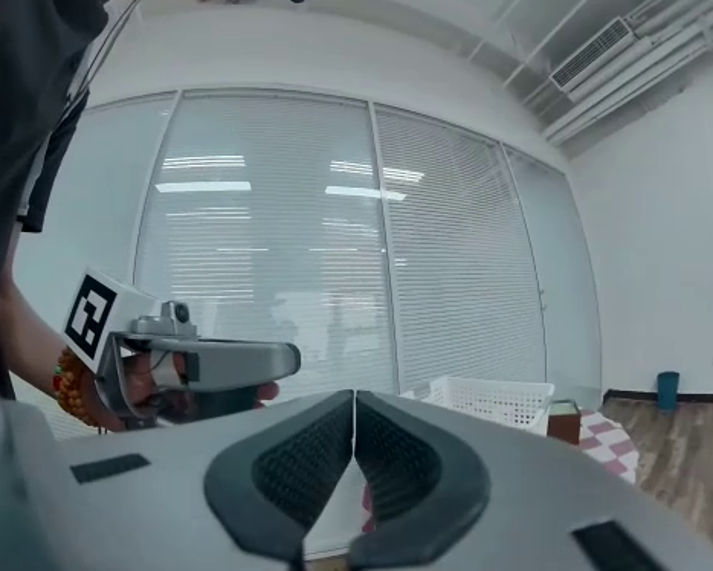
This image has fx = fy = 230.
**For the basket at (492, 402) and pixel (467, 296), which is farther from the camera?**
Pixel (467, 296)

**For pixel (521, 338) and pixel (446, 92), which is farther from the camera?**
Pixel (446, 92)

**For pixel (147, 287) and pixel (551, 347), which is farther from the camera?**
Pixel (551, 347)

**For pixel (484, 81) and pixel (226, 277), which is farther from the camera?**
Pixel (484, 81)

